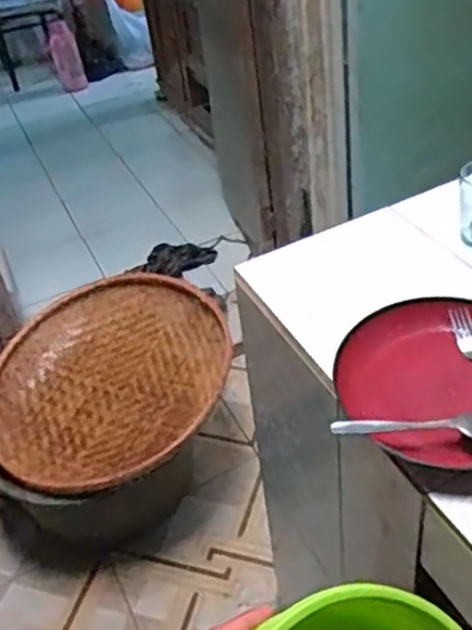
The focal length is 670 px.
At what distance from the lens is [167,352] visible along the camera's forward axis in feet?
5.37

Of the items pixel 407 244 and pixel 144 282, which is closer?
pixel 407 244

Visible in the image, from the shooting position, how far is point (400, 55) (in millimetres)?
1508

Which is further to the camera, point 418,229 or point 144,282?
point 144,282

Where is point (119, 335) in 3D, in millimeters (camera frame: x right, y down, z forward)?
(-280, 46, 1680)

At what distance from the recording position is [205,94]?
2.80 meters

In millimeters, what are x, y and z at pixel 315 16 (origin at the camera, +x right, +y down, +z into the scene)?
(175, -666, 1431)

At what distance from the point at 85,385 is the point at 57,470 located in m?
0.22

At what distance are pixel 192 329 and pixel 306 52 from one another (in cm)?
70.5

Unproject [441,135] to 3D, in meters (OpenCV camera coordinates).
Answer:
(0.526, -0.457, 1.647)

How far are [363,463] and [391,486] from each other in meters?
0.04

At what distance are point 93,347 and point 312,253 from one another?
0.91m

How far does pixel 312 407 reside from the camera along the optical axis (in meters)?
0.96

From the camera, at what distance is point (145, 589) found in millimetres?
1538

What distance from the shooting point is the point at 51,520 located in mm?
1658

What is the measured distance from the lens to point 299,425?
979 mm

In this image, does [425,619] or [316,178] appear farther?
[316,178]

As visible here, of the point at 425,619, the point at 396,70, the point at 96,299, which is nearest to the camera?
the point at 425,619

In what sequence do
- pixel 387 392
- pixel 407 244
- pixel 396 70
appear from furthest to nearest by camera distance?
pixel 396 70, pixel 407 244, pixel 387 392

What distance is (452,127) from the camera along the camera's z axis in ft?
5.35

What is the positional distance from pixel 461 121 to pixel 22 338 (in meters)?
1.20

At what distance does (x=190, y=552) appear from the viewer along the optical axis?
5.258 feet

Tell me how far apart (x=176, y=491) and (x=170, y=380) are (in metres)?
0.30
